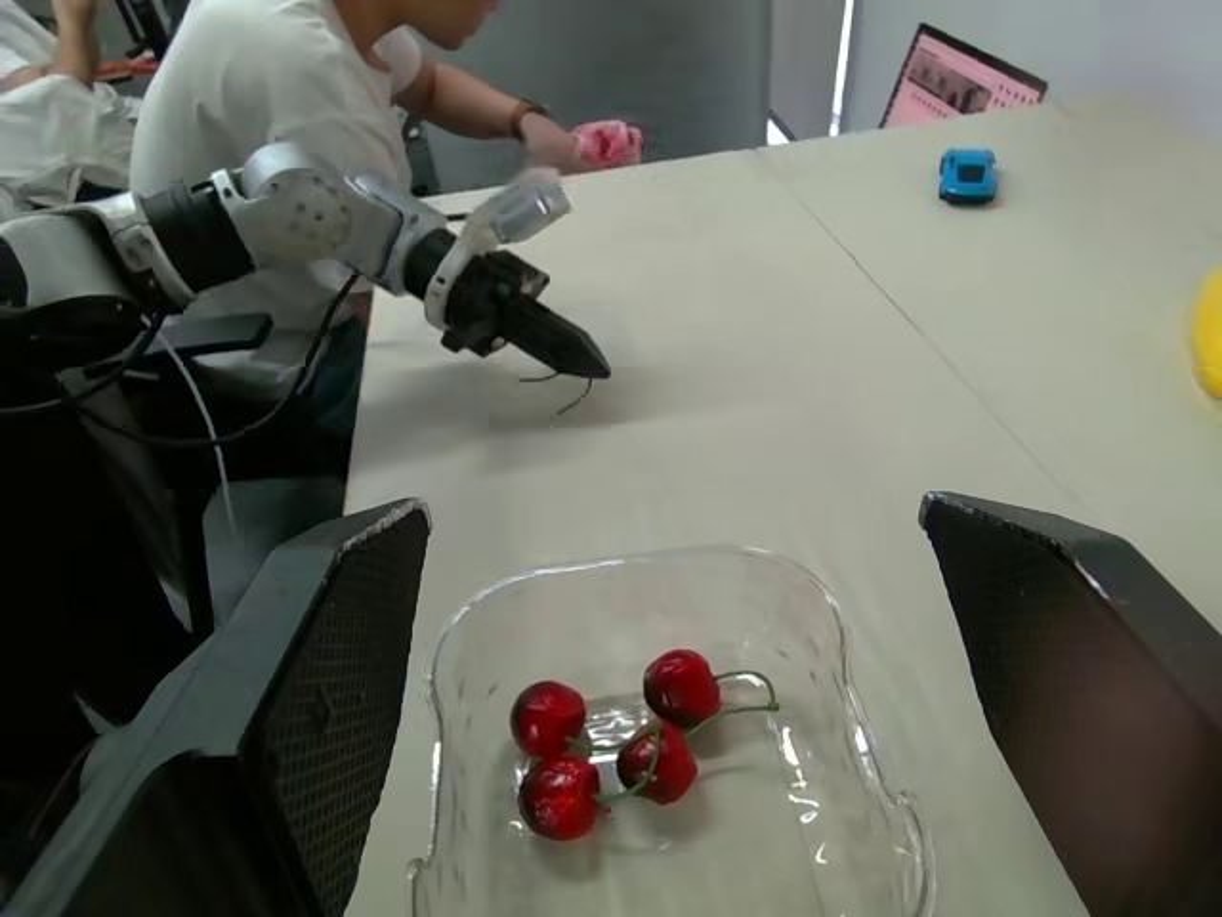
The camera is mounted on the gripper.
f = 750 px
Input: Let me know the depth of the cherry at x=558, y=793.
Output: It's about 27.7 centimetres away.
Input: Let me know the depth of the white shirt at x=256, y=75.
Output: It's about 68.7 centimetres away.
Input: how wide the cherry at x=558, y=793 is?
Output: Approximately 3.0 centimetres.
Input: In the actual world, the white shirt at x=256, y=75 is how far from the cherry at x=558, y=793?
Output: Roughly 70.6 centimetres.
